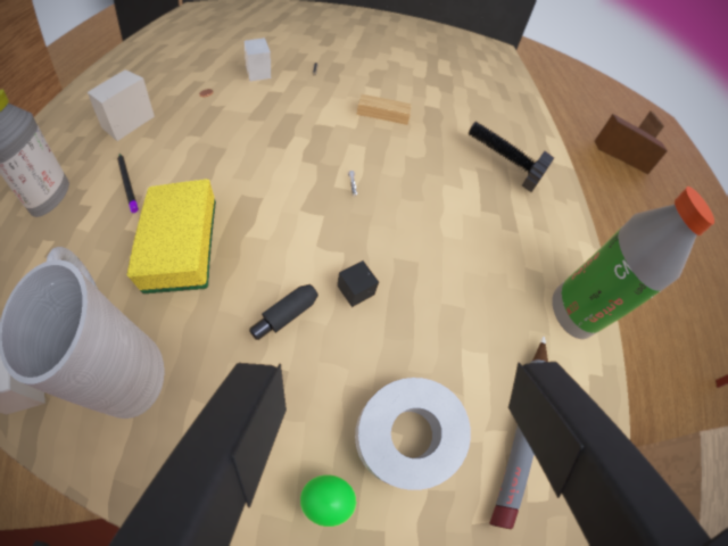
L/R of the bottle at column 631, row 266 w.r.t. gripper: Right
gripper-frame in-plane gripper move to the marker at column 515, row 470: 3.4 inches to the right, 4.4 inches down
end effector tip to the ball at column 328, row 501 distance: 4.2 inches
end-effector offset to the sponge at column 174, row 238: 5.9 inches to the left, 1.1 inches up, 5.2 inches forward
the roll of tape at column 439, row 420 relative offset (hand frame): 1.3 inches to the right, 3.0 inches down, 3.3 inches forward
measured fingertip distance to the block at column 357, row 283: 5.6 inches
